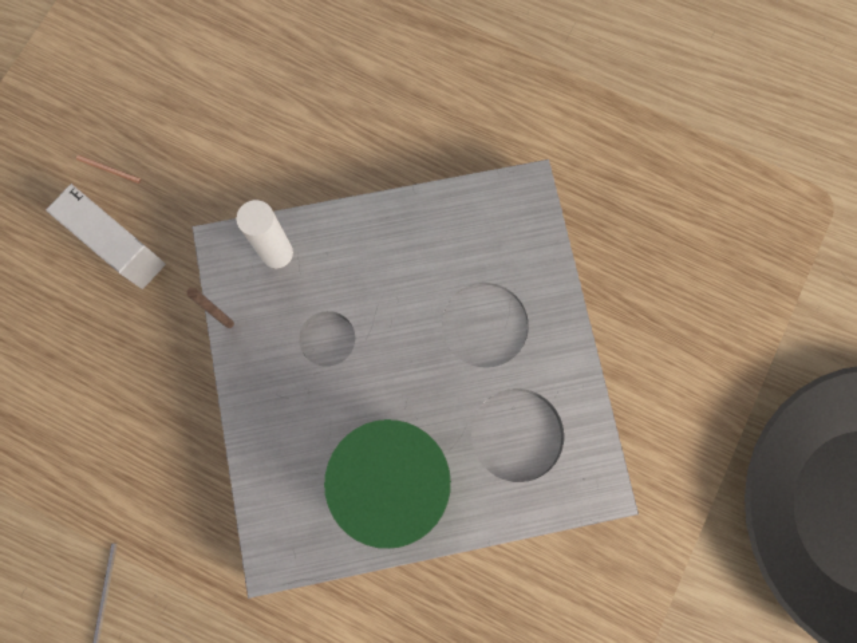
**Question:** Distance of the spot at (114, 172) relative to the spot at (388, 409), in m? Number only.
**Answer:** 0.219

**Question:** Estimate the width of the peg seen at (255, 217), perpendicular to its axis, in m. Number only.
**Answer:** 0.017

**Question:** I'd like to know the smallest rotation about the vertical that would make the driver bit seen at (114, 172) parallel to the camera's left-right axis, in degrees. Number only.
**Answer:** 21

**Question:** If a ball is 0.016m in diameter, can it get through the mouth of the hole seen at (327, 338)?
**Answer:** Yes.

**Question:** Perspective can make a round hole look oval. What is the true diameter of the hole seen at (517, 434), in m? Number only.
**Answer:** 0.047

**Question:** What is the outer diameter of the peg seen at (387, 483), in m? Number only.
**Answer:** 0.054

